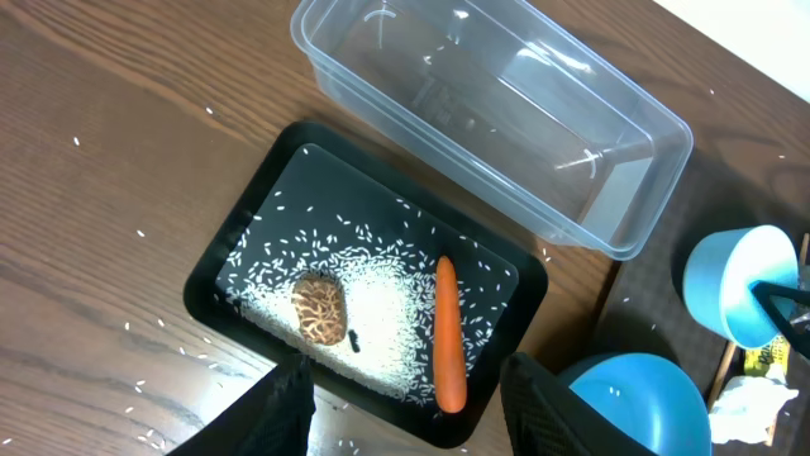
Input: With 18 cm more along my pointing direction, would I still be short of the light-blue cup at (715,284)? (Y/N)
Output: Y
Input: How far left/right must the TCP travel to sit in line with the light-blue cup at (715,284)?
Output: right by 28.7 cm
